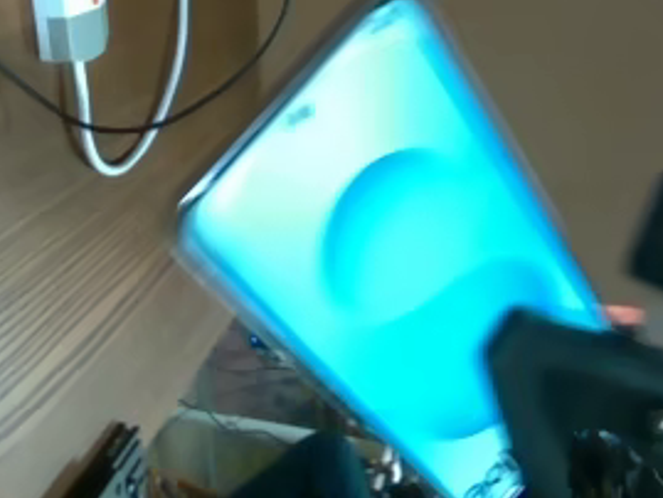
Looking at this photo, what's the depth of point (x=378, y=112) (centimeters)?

about 17.2 centimeters

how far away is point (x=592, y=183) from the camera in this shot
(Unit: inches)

about 34.7 inches

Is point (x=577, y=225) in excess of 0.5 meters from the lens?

yep

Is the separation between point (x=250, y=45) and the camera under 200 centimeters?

yep

